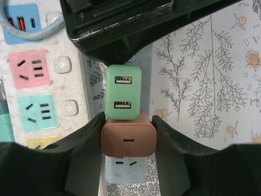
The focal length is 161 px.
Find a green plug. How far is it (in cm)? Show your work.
Pixel: (123, 92)
Opposite edges: (121, 119), (124, 65)
Apparent span = √((124 - 121)² + (119 - 65)²) = 54 px
Real span ≈ 3.9 cm
Distance = focal length · real span / apparent span = 161 · 3.9 / 54 = 11.6 cm
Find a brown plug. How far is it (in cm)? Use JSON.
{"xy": [128, 139], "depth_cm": 11.9}
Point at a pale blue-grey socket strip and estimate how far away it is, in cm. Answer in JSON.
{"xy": [124, 171], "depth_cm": 16.6}
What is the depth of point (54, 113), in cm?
15.6
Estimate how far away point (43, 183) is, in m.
0.05
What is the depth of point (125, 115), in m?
0.12
